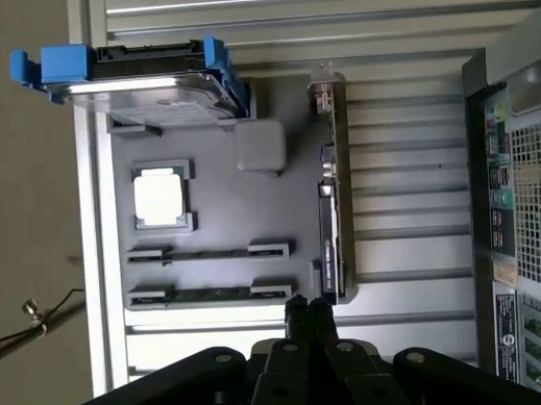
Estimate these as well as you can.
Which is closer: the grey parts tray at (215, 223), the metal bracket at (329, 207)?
The metal bracket.

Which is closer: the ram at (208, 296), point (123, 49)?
Point (123, 49).

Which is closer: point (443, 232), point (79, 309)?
Point (443, 232).

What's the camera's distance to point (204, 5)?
Approximately 37.7 centimetres.

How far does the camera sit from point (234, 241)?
Approximately 37.2 centimetres.

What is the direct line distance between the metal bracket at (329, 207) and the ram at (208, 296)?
Approximately 14.9 centimetres.

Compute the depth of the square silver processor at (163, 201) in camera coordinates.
Approximately 36.3 centimetres.

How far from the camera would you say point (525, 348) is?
Approximately 33.8 centimetres.

